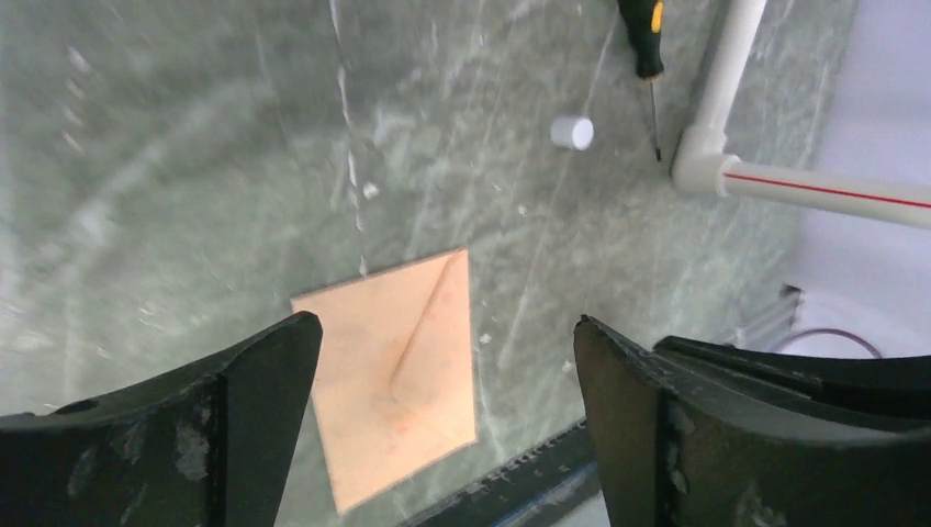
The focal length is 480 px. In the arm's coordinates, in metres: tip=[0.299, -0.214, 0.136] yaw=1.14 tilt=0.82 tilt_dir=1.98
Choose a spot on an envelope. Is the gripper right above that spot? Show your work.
Envelope: at (392, 395)
Where the gripper would land: (313, 238)
Error right in the picture ~ 0.043 m
Error up in the picture ~ -0.112 m
Picture right, in the arm's axes = (cos(yaw), sin(yaw)) = (cos(1.14), sin(1.14)) = (0.418, 0.909)
Picture up, in the arm's axes = (-sin(yaw), cos(yaw)) = (-0.909, 0.418)
Move = error right * picture right + error up * picture up = 0.043 * (0.418, 0.909) + (-0.112) * (-0.909, 0.418) = (0.120, -0.008) m
Goal = tip + move = (0.299, -0.214) + (0.120, -0.008) = (0.419, -0.222) m
Distance to move = sqrt(0.120**2 + (-0.008)**2) = 0.120 m
Lined up (within 0.02 m)? 0.120 >= 0.02, so no
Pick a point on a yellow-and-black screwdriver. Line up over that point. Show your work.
Yellow-and-black screwdriver: at (638, 22)
Where the gripper would land: (313, 238)
Error right in the picture ~ 0.218 m
Error up in the picture ~ 0.122 m
Picture right, in the arm's axes = (cos(yaw), sin(yaw)) = (cos(1.14), sin(1.14)) = (0.418, 0.909)
Picture up, in the arm's axes = (-sin(yaw), cos(yaw)) = (-0.909, 0.418)
Move = error right * picture right + error up * picture up = 0.218 * (0.418, 0.909) + 0.122 * (-0.909, 0.418) = (-0.020, 0.249) m
Goal = tip + move = (0.299, -0.214) + (-0.020, 0.249) = (0.279, 0.035) m
Distance to move = sqrt((-0.020)**2 + 0.249**2) = 0.250 m
Lined up before the move (within 0.02 m)? 0.250 >= 0.02, so no
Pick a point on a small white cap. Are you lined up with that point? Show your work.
Small white cap: at (570, 129)
Where the gripper would land: (313, 238)
Error right in the picture ~ 0.162 m
Error up in the picture ~ 0.054 m
Picture right, in the arm's axes = (cos(yaw), sin(yaw)) = (cos(1.14), sin(1.14)) = (0.418, 0.909)
Picture up, in the arm's axes = (-sin(yaw), cos(yaw)) = (-0.909, 0.418)
Move = error right * picture right + error up * picture up = 0.162 * (0.418, 0.909) + 0.054 * (-0.909, 0.418) = (0.019, 0.170) m
Goal = tip + move = (0.299, -0.214) + (0.019, 0.170) = (0.318, -0.044) m
Distance to move = sqrt(0.019**2 + 0.170**2) = 0.171 m
Lined up (within 0.02 m)? 0.171 >= 0.02, so no
